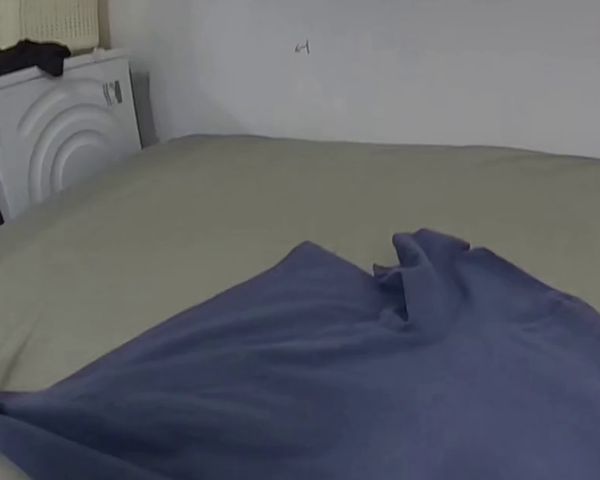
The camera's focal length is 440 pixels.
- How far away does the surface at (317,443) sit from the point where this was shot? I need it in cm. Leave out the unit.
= 26.8
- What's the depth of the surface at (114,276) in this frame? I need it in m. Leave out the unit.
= 0.559
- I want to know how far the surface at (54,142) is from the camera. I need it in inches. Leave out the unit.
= 45.3
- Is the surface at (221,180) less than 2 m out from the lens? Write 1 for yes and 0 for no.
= 1
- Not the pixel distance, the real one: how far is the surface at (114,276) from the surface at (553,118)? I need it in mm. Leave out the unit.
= 1063
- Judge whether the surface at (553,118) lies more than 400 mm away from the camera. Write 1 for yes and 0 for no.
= 1
